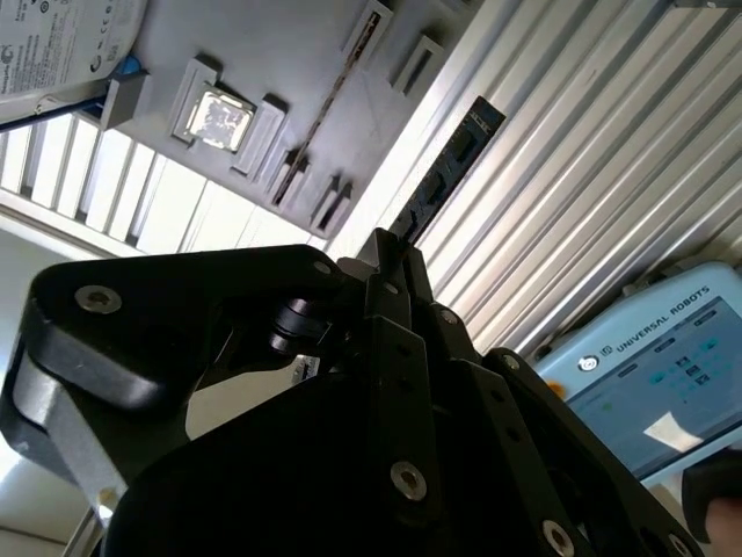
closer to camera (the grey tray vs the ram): the ram
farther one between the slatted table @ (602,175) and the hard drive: the slatted table
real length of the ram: 49 millimetres
